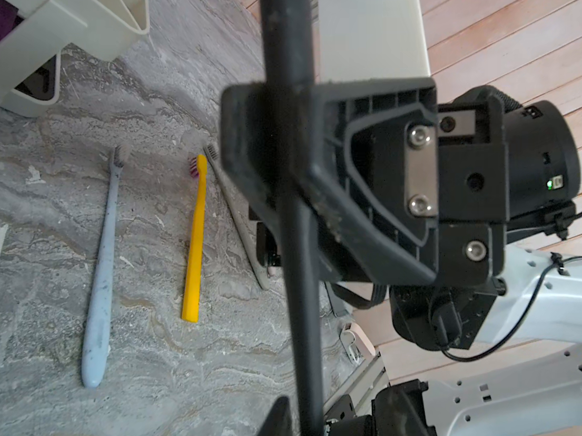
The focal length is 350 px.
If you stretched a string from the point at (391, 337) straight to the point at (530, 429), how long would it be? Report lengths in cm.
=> 40.5 centimetres
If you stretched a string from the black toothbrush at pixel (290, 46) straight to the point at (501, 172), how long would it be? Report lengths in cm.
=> 9.2 centimetres
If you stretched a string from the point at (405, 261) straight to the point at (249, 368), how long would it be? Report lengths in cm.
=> 32.6 centimetres
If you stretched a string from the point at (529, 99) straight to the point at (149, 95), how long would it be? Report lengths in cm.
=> 65.7 centimetres
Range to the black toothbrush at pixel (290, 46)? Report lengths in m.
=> 0.058 metres
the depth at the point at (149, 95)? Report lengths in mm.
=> 400 millimetres
